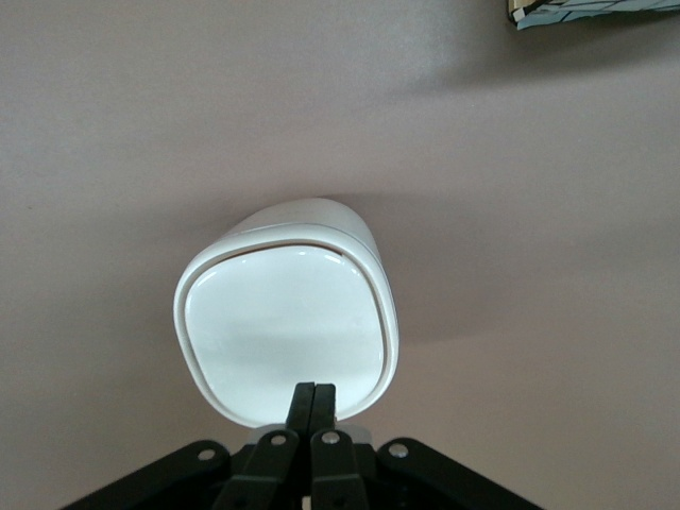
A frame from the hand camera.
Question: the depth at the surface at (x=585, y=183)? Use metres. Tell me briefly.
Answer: Along the camera's viewing axis, the surface at (x=585, y=183) is 0.345 metres out.

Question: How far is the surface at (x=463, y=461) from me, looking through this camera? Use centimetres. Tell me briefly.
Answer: The range from the camera to the surface at (x=463, y=461) is 44.0 centimetres.

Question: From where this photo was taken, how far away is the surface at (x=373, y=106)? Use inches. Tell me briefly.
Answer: From where the picture was taken, the surface at (x=373, y=106) is about 13.0 inches away.

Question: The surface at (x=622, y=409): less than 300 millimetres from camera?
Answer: No

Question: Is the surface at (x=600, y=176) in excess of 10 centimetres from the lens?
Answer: Yes

